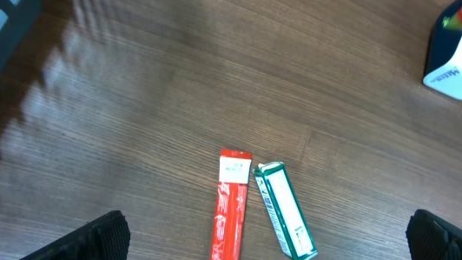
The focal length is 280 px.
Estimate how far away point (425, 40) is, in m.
0.398
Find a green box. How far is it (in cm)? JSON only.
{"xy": [293, 232], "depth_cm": 26.8}
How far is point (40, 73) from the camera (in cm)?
25.7
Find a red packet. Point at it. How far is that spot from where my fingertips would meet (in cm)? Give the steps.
Where the fingertips would meet: pixel (267, 225), depth ≈ 9.5 cm
Red packet: pixel (235, 160), depth ≈ 28.9 cm
Ahead = object depth − fingertip depth = 28.9 − 9.5 = 19.4 cm
Right of the fingertips ≈ -3.4 cm
Down from the fingertips ≈ 0.1 cm
Distance = √(ahead² + right² + down²) = √(19.4² + (-3.4)² + 0.1²) = 19.7 cm
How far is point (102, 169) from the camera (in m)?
0.260
